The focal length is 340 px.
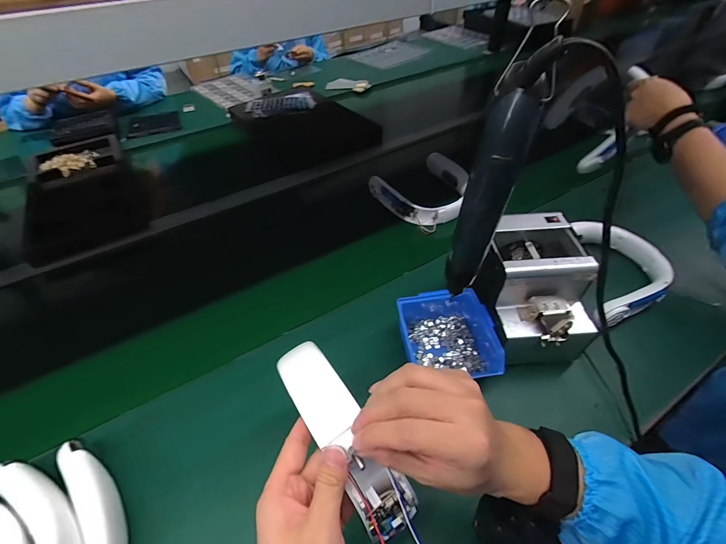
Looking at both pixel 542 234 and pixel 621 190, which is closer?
pixel 542 234

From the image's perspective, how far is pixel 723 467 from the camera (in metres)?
0.73

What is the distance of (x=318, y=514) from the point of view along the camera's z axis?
22.3 cm

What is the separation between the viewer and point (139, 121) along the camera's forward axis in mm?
1149

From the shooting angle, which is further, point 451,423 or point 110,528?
point 110,528

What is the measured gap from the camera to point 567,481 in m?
0.27

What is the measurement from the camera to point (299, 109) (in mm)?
1108

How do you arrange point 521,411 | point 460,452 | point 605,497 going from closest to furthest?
point 460,452
point 605,497
point 521,411

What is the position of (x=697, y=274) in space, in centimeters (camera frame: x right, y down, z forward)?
(59.5, 0.5, 61.3)

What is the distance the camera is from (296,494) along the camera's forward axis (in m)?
0.25

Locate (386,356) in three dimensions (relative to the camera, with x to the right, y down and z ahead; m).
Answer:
(0.039, 0.140, 0.571)

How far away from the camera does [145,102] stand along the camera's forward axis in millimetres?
1259

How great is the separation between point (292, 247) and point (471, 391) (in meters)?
0.83

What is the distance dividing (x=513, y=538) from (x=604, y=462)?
0.318 feet

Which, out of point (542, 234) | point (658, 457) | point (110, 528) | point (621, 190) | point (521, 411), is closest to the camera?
point (658, 457)

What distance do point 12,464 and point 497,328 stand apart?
24.08 inches

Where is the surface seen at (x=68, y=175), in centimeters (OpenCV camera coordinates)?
(-79.7, -26.0, 92.9)

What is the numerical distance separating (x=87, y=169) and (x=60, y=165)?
7.4 centimetres

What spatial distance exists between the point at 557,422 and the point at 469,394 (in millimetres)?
430

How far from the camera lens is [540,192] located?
1046 millimetres

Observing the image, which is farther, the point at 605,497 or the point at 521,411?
the point at 521,411

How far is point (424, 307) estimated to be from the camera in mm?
582

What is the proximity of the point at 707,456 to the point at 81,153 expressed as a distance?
1.74 metres
